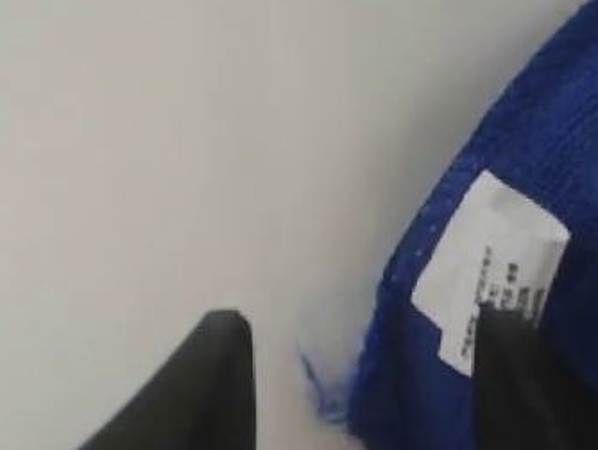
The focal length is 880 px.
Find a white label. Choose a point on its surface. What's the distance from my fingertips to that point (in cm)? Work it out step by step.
Where the fingertips would meet: pixel (363, 373), depth: about 12.0 cm
White label: pixel (502, 268), depth: about 14.7 cm
Ahead = object depth - fingertip depth = 14.7 - 12.0 = 2.7 cm
Right of the fingertips: about 2.4 cm
Down from the fingertips: about -1.0 cm
Straight-line distance = sqrt(ahead^2 + right^2 + down^2) = sqrt(2.7^2 + 2.4^2 + (-1.0)^2) = 3.7 cm
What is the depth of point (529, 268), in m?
0.145
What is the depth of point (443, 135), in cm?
16.2
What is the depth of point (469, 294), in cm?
14.9
